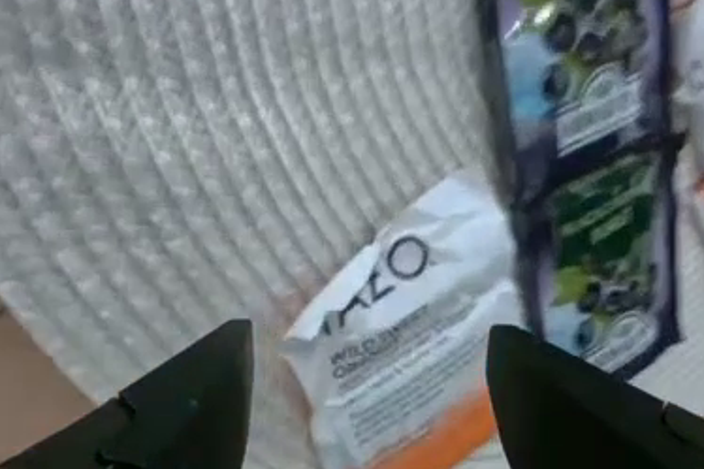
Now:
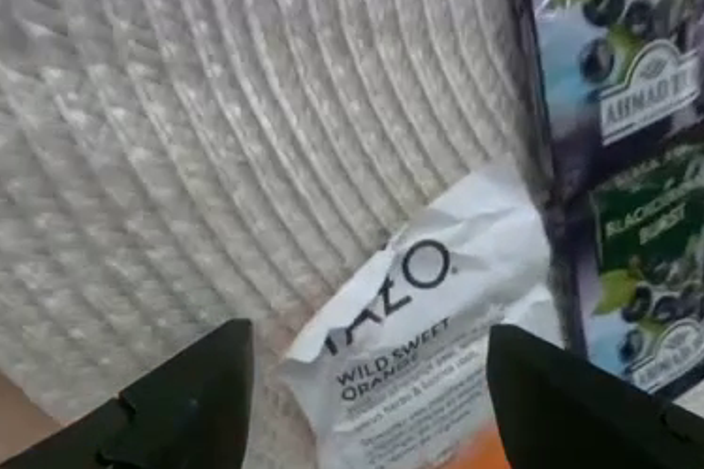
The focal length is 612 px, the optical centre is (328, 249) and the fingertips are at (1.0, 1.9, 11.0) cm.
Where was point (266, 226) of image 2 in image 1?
[270, 222]
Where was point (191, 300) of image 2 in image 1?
[203, 286]
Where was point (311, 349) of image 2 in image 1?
[309, 329]
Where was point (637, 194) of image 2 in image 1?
[589, 199]
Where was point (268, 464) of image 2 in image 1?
[266, 439]
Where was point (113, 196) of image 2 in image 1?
[140, 193]
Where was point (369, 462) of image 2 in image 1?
[356, 434]
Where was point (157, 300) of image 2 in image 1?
[174, 285]
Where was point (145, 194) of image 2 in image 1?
[168, 192]
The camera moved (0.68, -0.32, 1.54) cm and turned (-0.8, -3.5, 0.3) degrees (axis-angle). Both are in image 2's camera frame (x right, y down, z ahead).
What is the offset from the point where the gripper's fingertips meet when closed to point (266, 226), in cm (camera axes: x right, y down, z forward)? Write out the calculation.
Match in image 1: (270, 222)
Lens distortion: small
With the camera's turn undone = (270, 222) rotated by (0.8, 3.5, -0.3) degrees = (307, 214)
Parallax in x = 307 - 266 = 41 px
Pixels from centre = 307 - 328 = -21 px
Depth = (focal length * move right - pixels from centre * move ahead) / parallax = (612 * 0.68 - (-21) * 1.54) / 41 = (416.16 - (-32.34)) / 41 = 448.5 / 41 = 10.9 cm
Right of the camera = (x - centre x) * depth / focal length = (266 - 328) * 10.9 / 612 = -1.1 cm
Down from the camera = (y - centre y) * depth / focal length = (226 - 249) * 10.9 / 612 = -0.4 cm
From the fingertips = (right, down, depth) - fingertips = (-1.1, -0.4, 10.9) - (1.0, 1.9, 11.0) = (-2.1, -2.3, -0.1) cm
If I closed now, would that point be between the fingertips? no
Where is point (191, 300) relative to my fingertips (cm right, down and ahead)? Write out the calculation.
Match in image 1: (203, 286)
Lens distortion: small
With the camera's turn undone = (203, 286) rotated by (0.8, 3.5, -0.3) degrees = (242, 278)
Parallax in x = 242 - 191 = 51 px
Pixels from centre = 242 - 328 = -86 px
Depth = (focal length * move right - pixels from centre * move ahead) / parallax = (612 * 0.68 - (-86) * 1.54) / 51 = (416.16 - (-132.44)) / 51 = 548.6 / 51 = 10.8 cm
Right of the camera = (x - centre x) * depth / focal length = (191 - 328) * 10.8 / 612 = -2.4 cm
Down from the camera = (y - centre y) * depth / focal length = (300 - 249) * 10.8 / 612 = 0.9 cm
From the fingertips = (right, down, depth) - fingertips = (-2.4, 0.9, 10.8) - (1.0, 1.9, 11.0) = (-3.4, -1.0, -0.2) cm
If I closed now, would that point be between the fingertips? maybe
